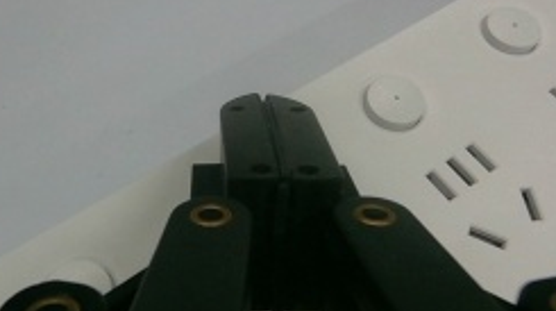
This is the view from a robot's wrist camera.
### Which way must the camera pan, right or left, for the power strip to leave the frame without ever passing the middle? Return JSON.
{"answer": "left"}

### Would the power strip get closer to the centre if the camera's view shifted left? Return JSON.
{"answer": "no"}

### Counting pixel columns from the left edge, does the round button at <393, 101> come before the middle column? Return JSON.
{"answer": "no"}

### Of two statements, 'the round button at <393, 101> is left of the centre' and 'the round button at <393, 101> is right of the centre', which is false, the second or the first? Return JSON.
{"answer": "the first"}

